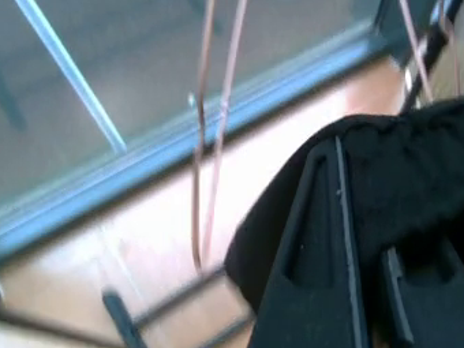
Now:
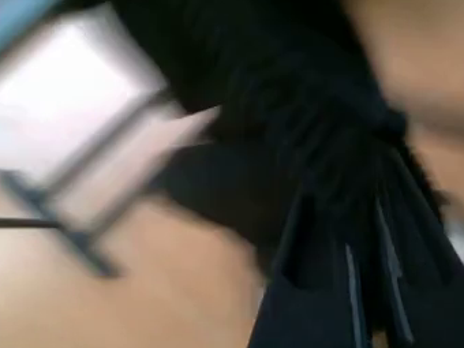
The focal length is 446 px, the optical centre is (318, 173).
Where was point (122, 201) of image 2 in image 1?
[209, 341]
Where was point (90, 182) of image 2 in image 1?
[185, 316]
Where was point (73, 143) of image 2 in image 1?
[179, 276]
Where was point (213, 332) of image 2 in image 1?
out of view
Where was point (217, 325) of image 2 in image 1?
out of view
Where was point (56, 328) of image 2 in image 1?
out of view
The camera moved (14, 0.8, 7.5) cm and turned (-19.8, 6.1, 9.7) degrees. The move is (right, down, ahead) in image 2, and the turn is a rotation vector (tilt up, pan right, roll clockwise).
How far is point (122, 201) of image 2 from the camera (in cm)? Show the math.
In image 1: (209, 341)
Lens distortion: small
Corrected for the turn = (209, 341) rotated by (19.8, -6.1, -9.7) degrees = (183, 201)
Parallax in x = 183 - 122 = 61 px
Pixels from centre = 183 - 318 = -135 px
Depth = (focal length * move right - pixels from centre * move ahead) / parallax = (446 * 14 - (-135) * 7.5) / 61 = (6244 - (-1012.5)) / 61 = 7256.5 / 61 = 119.0 cm
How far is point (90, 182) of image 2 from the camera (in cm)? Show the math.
In image 1: (185, 316)
Lens distortion: small
Corrected for the turn = (185, 316) rotated by (19.8, -6.1, -9.7) degrees = (153, 184)
Parallax in x = 153 - 90 = 63 px
Pixels from centre = 153 - 318 = -165 px
Depth = (focal length * move right - pixels from centre * move ahead) / parallax = (446 * 14 - (-165) * 7.5) / 63 = (6244 - (-1237.5)) / 63 = 7481.5 / 63 = 118.8 cm
